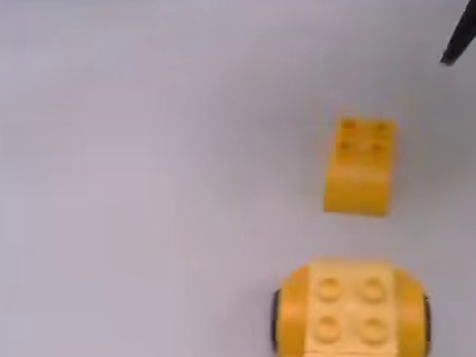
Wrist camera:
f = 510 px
**How wide must the gripper open to fit around the small block? (in cm)**
That'd be about 3.2 cm.

